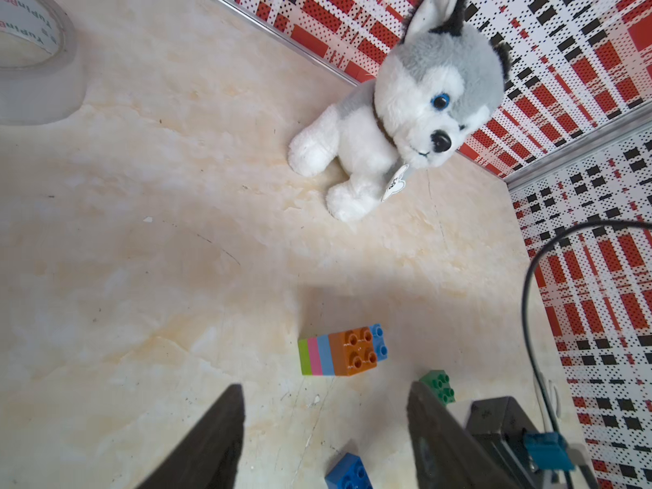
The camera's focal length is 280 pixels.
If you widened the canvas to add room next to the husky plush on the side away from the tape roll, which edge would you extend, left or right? right
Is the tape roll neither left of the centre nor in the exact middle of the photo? no
